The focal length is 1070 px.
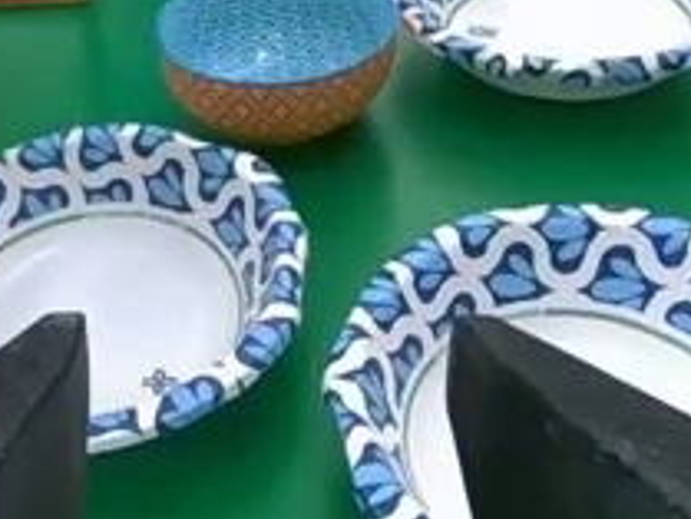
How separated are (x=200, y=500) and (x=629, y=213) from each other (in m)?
0.196

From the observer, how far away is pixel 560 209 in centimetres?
43.3

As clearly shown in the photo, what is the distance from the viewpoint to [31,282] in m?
0.460

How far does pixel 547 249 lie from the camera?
17.07 inches

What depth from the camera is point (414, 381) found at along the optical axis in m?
0.407

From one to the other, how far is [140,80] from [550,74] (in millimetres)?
219

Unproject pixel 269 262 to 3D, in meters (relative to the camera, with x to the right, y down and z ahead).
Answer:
(-0.032, 0.001, 0.431)

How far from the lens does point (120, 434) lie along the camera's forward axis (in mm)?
357

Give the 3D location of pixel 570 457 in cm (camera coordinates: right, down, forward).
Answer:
(1.6, 1.5, 8.5)

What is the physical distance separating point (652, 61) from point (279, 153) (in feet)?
0.583

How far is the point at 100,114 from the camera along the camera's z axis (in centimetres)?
56.2

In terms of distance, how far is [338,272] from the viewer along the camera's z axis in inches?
18.59

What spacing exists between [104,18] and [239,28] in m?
0.117

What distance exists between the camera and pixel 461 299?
1.403 feet

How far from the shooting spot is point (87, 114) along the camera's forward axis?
562 mm

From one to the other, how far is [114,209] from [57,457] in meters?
0.408

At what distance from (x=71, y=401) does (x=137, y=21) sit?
57.0cm

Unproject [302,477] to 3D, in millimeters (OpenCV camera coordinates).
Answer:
(-17, 78, 396)
